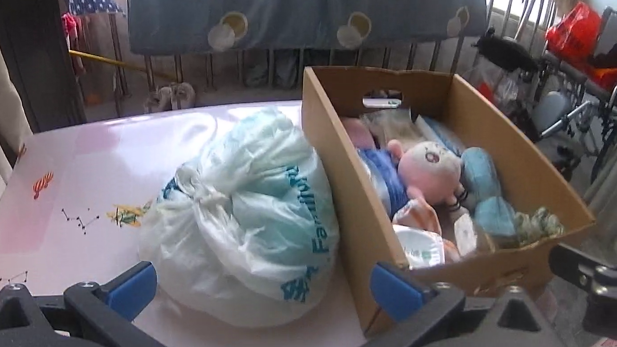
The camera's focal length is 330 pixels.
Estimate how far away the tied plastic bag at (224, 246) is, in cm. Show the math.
True size ≈ 20.8 cm
Opposite edges: (160, 288), (327, 180)
Size in pixels = √((327 − 160)² + (288 − 180)²) = 199 px
Depth = focal length × true size ÷ size in pixels = 330 × 20.8 ÷ 199 = 34.5 cm
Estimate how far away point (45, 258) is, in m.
0.37
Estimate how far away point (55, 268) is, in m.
0.36
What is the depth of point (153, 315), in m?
0.32
